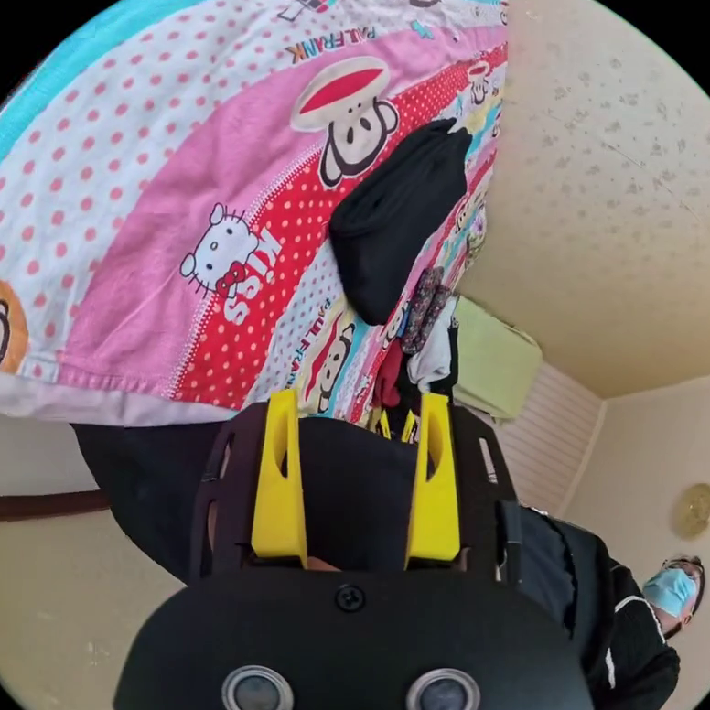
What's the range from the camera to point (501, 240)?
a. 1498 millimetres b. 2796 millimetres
a
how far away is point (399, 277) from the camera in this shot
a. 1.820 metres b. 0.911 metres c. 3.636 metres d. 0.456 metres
d
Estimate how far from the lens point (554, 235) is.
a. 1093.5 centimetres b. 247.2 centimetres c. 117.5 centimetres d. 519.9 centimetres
c
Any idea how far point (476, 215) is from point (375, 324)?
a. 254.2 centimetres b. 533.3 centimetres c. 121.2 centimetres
c
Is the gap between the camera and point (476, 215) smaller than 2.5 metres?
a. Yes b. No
a
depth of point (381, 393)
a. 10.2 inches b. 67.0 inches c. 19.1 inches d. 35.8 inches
d
